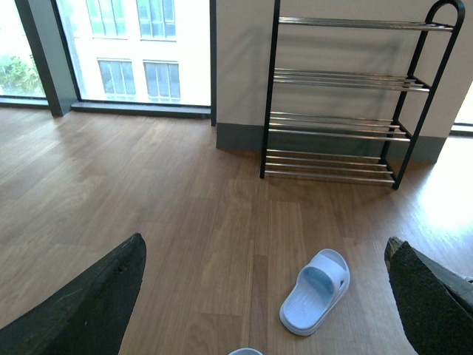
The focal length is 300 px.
* **closer: the mid-floor slipper seen at 322,282 or the rack seen at 278,162:** mid-floor slipper
* **grip width for the mid-floor slipper seen at 322,282 (mm):** 93
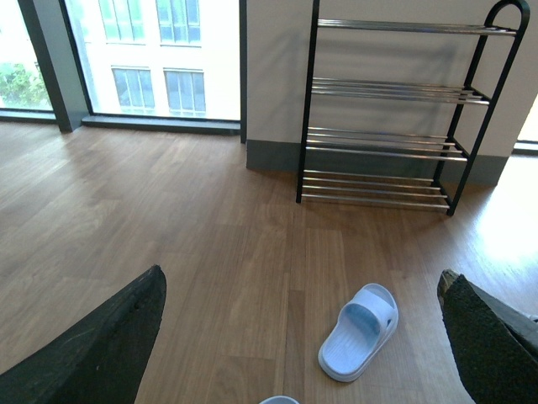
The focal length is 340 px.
* **closer: the rack seen at 325,185 or the mid-floor slipper seen at 366,323:** mid-floor slipper
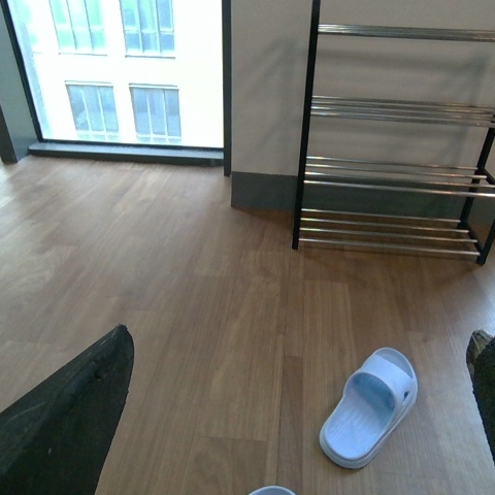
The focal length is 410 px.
* **closer: the mid-floor slipper seen at 380,392 or the rack seen at 318,227:** mid-floor slipper
